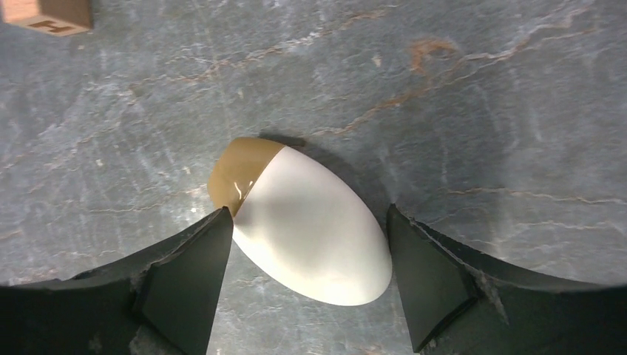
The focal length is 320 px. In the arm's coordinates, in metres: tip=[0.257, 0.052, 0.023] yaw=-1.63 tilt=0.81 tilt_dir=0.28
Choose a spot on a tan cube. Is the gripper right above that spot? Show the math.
Tan cube: pixel (59, 18)
Spot straight below the gripper: (308, 214)
Gap right in the image: about -0.148 m
Gap up in the image: about 0.103 m
Image right, in the arm's axes = (cos(yaw), sin(yaw)) = (cos(-1.63), sin(-1.63)) = (-0.059, -0.998)
Image up, in the arm's axes = (-sin(yaw), cos(yaw)) = (0.998, -0.059)
Move = gap right * image right + gap up * image up = -0.148 * (-0.059, -0.998) + 0.103 * (0.998, -0.059) = (0.112, 0.142) m
Goal = tip + move = (0.257, 0.052) + (0.112, 0.142) = (0.369, 0.194) m
Distance to move = sqrt(0.112^2 + 0.142^2) = 0.181 m
Lined up (within 0.02 m)? 0.181 >= 0.02, so no
